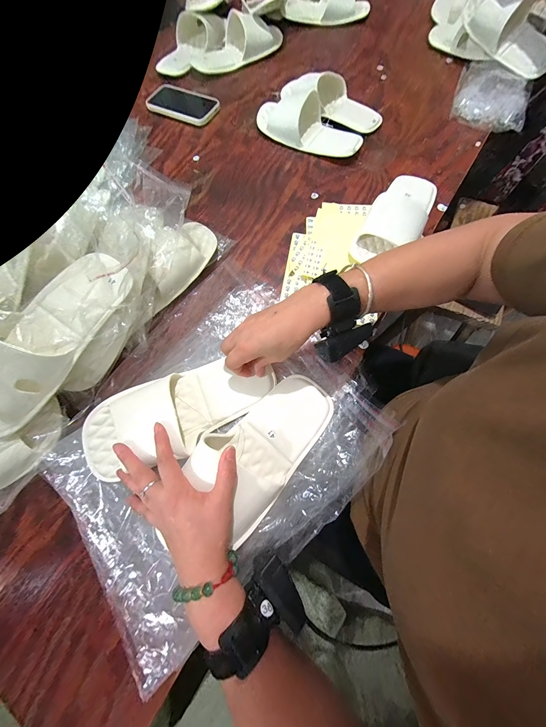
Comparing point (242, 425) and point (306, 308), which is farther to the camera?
point (242, 425)

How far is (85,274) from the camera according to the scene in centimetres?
35.0

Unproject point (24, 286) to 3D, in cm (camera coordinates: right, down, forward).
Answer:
(-33.8, -10.5, 35.3)

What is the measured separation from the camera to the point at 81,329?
342mm

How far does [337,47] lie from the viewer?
2.156 ft

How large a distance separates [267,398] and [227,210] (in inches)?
14.69

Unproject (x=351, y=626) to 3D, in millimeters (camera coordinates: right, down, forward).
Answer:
(150, 506, 500)

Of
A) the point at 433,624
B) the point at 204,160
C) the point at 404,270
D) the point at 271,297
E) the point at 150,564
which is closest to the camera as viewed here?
the point at 433,624

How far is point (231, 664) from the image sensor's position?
22.1 centimetres

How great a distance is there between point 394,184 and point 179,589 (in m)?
0.692

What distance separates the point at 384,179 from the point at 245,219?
28.3 cm

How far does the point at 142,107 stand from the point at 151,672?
3.288 feet

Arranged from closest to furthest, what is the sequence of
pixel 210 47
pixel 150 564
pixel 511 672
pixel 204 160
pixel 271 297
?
pixel 511 672 → pixel 150 564 → pixel 271 297 → pixel 204 160 → pixel 210 47

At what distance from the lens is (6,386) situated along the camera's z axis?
1.004 ft

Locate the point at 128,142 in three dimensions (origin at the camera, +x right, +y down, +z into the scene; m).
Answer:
(-0.307, -0.471, 0.552)

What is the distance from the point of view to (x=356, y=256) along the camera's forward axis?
1.429 feet

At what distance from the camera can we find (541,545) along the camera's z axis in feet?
0.460

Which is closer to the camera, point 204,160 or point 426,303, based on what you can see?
point 426,303

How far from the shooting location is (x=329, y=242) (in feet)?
1.488

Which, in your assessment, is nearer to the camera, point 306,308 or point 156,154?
point 306,308

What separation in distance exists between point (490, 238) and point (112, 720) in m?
0.640

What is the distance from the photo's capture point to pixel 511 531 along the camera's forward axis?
153 mm

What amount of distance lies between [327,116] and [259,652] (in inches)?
34.07
